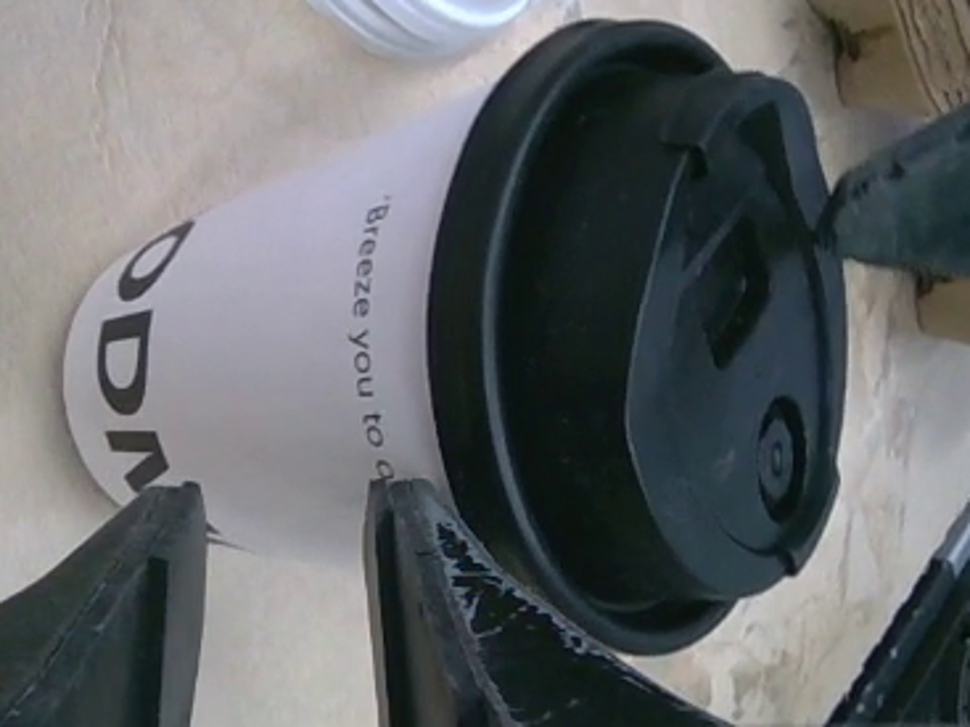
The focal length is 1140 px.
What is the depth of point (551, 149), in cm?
14.9
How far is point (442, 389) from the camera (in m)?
0.141
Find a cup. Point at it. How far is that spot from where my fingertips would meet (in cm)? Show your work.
Where the fingertips would meet: at (290, 508), depth ≈ 14.8 cm
Cup: at (516, 310), depth ≈ 14.3 cm
Ahead = object depth - fingertip depth = 14.3 - 14.8 = -0.5 cm
Right of the fingertips ≈ 2.9 cm
Down from the fingertips ≈ -2.6 cm
Straight-line distance = √(ahead² + right² + down²) = √((-0.5)² + 2.9² + (-2.6)²) = 3.9 cm
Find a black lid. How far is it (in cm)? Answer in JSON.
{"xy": [640, 289], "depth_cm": 13.5}
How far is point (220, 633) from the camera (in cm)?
24.7
